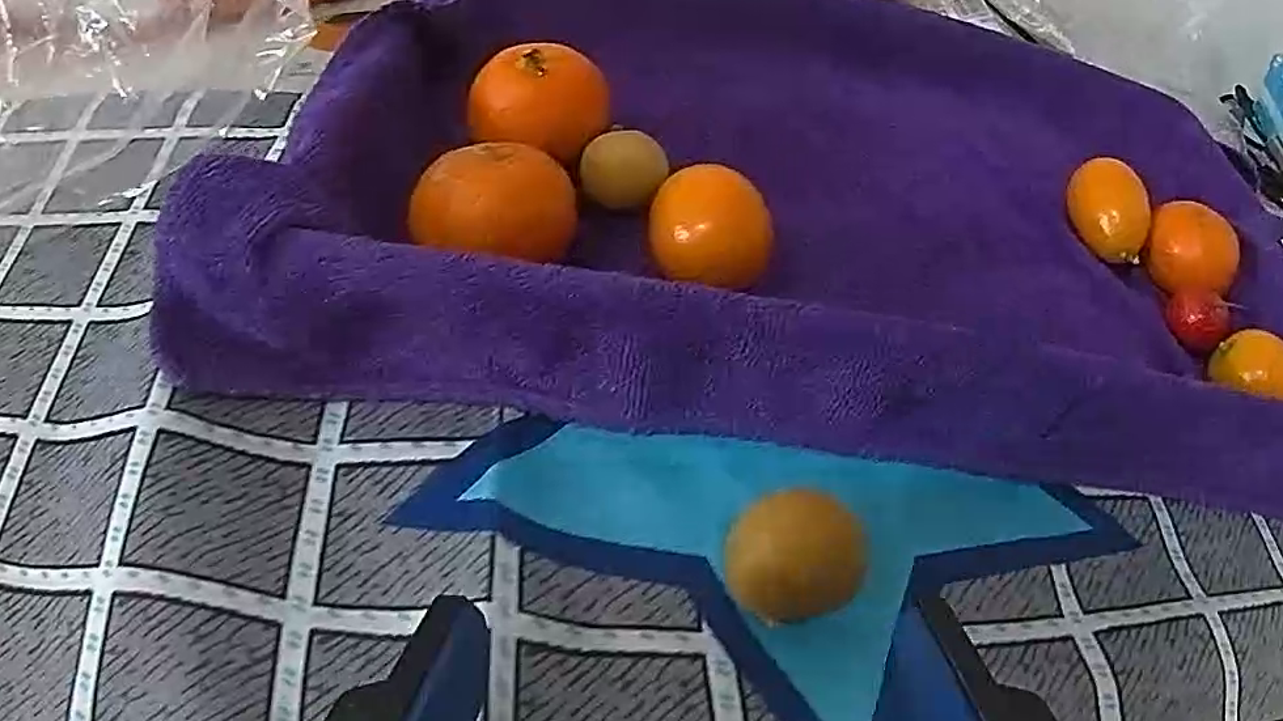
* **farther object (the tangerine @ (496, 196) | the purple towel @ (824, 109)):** the purple towel
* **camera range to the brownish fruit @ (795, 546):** 14.4 centimetres
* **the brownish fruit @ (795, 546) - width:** 2.7 centimetres
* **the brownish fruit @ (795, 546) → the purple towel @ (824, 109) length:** 19.9 centimetres
